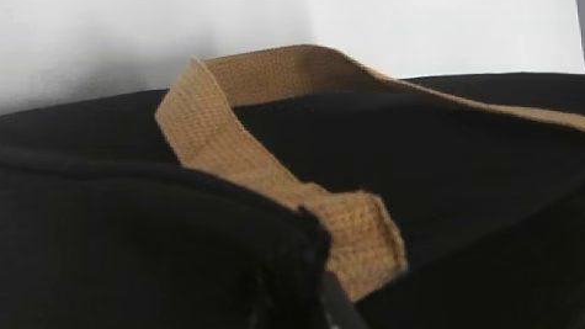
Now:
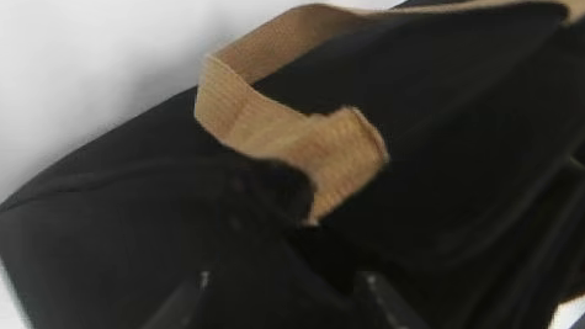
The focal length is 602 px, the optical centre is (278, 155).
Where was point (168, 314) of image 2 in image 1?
on the gripper
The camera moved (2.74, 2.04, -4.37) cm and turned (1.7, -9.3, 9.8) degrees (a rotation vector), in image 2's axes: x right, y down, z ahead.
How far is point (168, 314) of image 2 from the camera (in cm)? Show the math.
Same point in image 1: it moves with the camera, so can't triangulate
Depth ~ 9.7 cm
